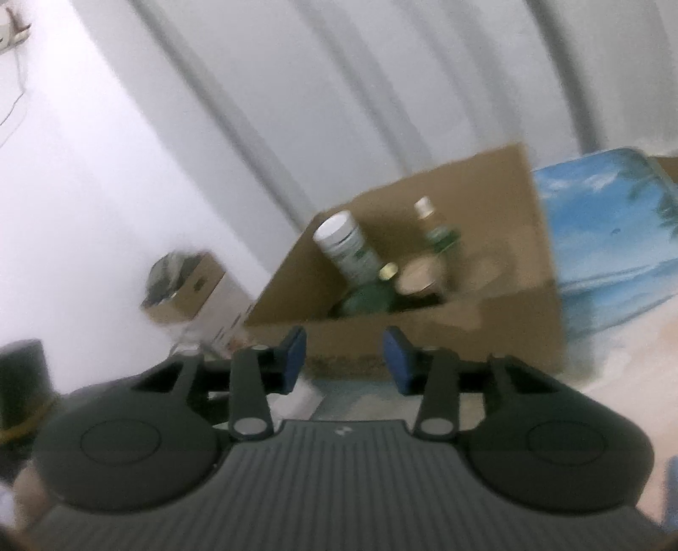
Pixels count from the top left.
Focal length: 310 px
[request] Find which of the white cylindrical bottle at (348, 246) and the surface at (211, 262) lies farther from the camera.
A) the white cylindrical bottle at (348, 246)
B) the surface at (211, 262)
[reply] B
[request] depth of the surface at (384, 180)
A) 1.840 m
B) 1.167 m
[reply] B
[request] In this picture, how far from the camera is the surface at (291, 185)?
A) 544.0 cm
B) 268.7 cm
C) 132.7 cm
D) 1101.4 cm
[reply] C
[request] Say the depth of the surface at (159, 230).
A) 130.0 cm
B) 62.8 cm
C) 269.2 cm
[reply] A
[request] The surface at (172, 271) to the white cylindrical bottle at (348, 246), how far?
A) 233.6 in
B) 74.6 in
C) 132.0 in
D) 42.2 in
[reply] D
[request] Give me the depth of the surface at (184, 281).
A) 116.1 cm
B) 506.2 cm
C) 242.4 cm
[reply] A
